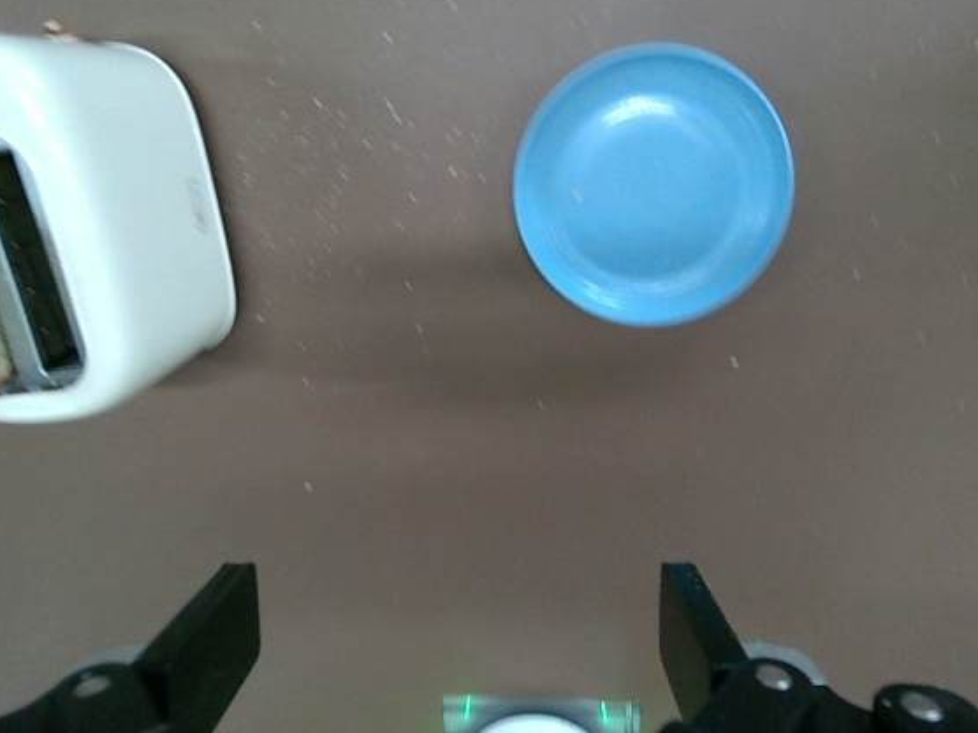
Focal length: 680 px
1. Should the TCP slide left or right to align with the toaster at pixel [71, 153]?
Left, judging by the image.
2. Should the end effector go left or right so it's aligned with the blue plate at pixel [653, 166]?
Right, as far as I can tell.
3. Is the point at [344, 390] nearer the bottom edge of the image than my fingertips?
No.
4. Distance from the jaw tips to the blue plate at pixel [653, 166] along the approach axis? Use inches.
13.8 in forward.
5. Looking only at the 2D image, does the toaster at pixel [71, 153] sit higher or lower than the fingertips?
In the 2D image, the toaster at pixel [71, 153] appears higher than the fingertips.
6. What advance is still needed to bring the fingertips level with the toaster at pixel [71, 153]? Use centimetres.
The toaster at pixel [71, 153] is 21.4 cm ahead.
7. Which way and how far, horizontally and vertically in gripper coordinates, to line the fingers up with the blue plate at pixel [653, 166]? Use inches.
Shift 4.7 in right and 5.7 in up.
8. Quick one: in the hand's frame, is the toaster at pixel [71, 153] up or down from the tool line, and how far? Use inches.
Shift 5.3 in up.
